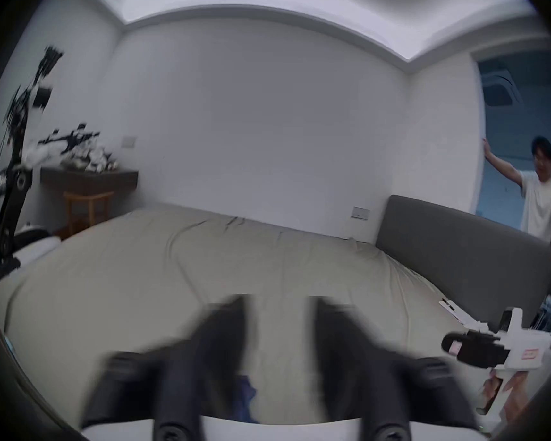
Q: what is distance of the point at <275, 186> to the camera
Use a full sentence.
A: The point at <275, 186> has a depth from the camera of 1.40 metres.
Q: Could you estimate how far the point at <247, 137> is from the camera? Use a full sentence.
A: The camera is separated from the point at <247, 137> by 1.29 metres.
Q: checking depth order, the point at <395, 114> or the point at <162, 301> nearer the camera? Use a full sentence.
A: Looking at the point at <395, 114> and the point at <162, 301>, what sits nearer the lens is the point at <162, 301>.
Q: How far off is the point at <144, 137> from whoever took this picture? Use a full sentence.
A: Seen from the camera, the point at <144, 137> lies at a depth of 1.21 metres.
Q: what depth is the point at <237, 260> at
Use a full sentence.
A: The scene depth at the point at <237, 260> is 0.83 metres.
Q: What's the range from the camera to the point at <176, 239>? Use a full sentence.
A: The range from the camera to the point at <176, 239> is 0.86 metres.
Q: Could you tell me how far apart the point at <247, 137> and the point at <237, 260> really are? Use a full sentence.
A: The actual distance between the point at <247, 137> and the point at <237, 260> is close to 0.94 metres.
